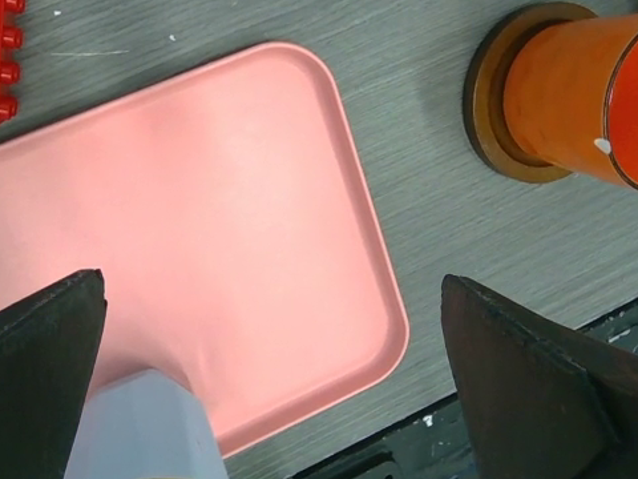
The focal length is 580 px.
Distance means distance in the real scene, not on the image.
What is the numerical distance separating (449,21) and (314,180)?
0.396 ft

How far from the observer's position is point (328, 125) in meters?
0.32

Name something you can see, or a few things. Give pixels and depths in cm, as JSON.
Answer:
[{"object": "pink tray", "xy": [116, 194], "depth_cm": 29.7}, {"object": "blue mug", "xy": [142, 470], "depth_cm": 23.1}]

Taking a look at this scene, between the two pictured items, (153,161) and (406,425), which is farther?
(406,425)

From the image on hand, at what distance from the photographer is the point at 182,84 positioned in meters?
0.29

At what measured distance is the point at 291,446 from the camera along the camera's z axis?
386 mm

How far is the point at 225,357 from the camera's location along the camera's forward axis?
348 mm

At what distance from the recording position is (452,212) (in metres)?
0.37

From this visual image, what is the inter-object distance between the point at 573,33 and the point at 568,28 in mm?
14

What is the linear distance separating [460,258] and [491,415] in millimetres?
274

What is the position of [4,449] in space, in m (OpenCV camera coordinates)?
(-0.053, 0.035, 0.094)

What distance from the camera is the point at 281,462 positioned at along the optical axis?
1.270 ft

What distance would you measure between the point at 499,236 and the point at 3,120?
30.2 cm

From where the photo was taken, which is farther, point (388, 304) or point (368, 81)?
point (388, 304)

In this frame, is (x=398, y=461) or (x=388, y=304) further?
(x=398, y=461)

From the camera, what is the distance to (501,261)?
39.7 cm

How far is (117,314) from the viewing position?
12.51 inches

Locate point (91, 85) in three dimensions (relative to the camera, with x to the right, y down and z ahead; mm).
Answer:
(-115, -77, 278)
